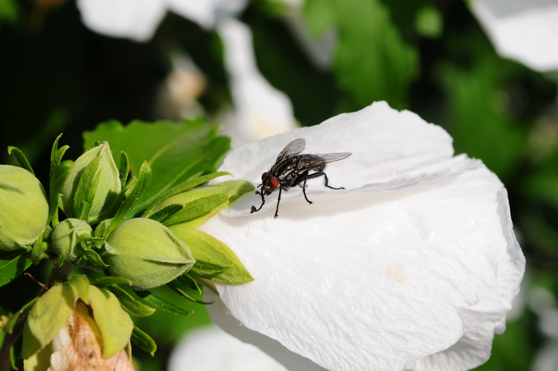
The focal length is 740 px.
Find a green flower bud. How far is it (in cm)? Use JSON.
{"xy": [146, 254], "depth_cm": 9.5}
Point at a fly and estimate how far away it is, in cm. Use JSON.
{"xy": [295, 171], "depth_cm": 11.2}
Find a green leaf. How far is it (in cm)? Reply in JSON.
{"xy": [164, 150], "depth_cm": 12.5}
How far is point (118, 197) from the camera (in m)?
0.101
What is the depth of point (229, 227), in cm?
10.3
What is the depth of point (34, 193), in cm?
9.4
